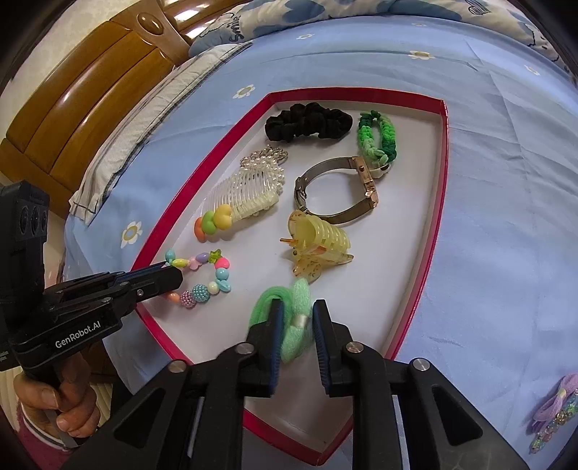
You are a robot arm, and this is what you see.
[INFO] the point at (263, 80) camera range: 12.5 inches.
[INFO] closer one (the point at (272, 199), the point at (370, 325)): The point at (370, 325).
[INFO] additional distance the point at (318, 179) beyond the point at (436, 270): 2.3 inches.
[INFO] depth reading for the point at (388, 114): 7.3 inches.
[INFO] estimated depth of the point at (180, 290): 6.8 inches.
